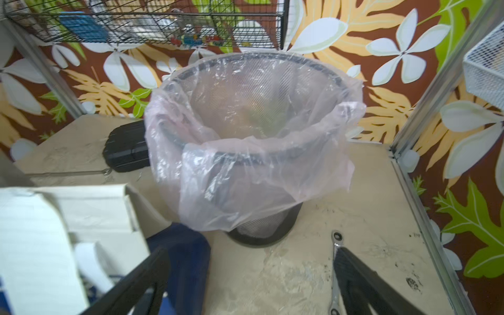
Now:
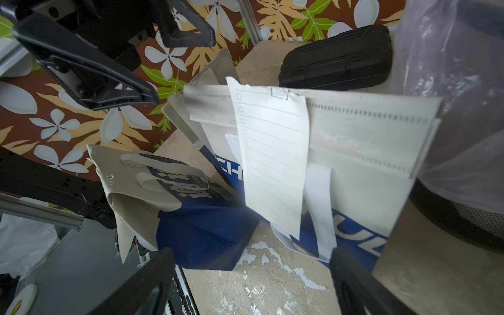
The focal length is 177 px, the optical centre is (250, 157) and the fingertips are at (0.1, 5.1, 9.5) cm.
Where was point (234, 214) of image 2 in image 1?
out of view
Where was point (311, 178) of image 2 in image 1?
[80, 256]
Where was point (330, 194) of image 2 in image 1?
[101, 264]
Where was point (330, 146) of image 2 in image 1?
[82, 225]
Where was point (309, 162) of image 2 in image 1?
[74, 243]
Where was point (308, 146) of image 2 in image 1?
[66, 230]
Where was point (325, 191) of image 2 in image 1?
[95, 264]
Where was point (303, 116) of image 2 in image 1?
[49, 207]
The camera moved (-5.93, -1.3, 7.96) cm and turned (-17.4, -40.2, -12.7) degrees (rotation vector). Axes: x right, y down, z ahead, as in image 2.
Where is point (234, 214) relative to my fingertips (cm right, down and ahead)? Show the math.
Same point in image 1: out of view, so can't triangulate
Depth by eye ≈ 29.7 cm
Right of the camera ≈ -2.7 cm
Down from the camera ≈ 8.9 cm
From the fingertips = (right, down, depth) - fingertips = (-2.7, 8.9, 29.7) - (0.1, 5.1, 9.5) = (-2.8, 3.8, 20.2) cm
Between the fingers? no
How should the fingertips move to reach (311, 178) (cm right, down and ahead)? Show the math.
Same point in image 1: (80, 256)
Lens distortion: small
With the camera's turn undone = (80, 256) rotated by (17.4, 40.2, 12.7) degrees = (237, 161)
Parallax in x = 237 - 311 = -74 px
Pixels from centre = 237 - 250 = -13 px
Depth = (focal length · move right - pixels from centre · move ahead) / parallax = (177 · (-5.93) - (-13) · 7.96) / (-74) = (-1049.61 - (-103.48)) / (-74) = -946.13 / (-74) = 12.8 cm
Right of the camera = (x - centre x) · depth / focal length = (311 - 250) · 12.8 / 177 = 4.4 cm
Down from the camera = (y - centre y) · depth / focal length = (178 - 157) · 12.8 / 177 = 1.5 cm
From the fingertips = (right, down, depth) - fingertips = (4.4, 1.5, 12.8) - (0.1, 5.1, 9.5) = (4.3, -3.6, 3.3) cm
Between the fingers? no
